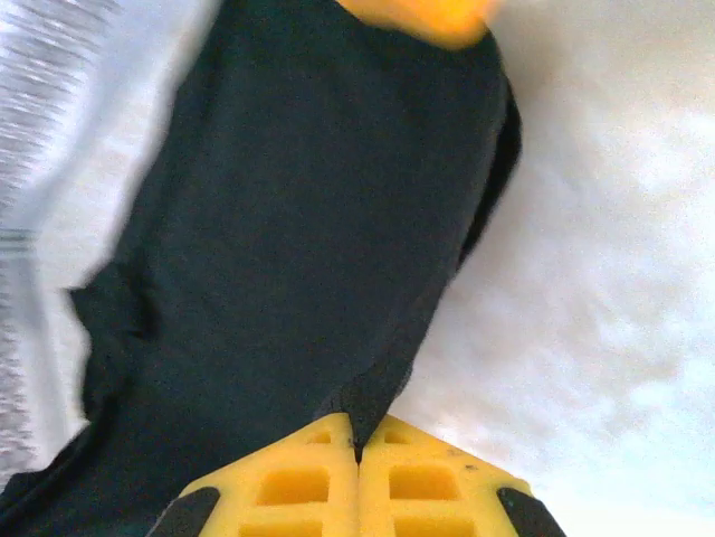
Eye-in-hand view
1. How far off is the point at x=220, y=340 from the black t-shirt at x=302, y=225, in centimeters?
14.2cm
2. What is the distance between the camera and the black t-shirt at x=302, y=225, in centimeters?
31.7cm
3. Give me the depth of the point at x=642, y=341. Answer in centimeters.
20.0cm
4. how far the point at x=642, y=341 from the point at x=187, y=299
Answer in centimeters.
36.6cm
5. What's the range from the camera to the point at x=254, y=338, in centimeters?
35.8cm
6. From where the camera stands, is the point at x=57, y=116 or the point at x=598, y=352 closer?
The point at x=598, y=352
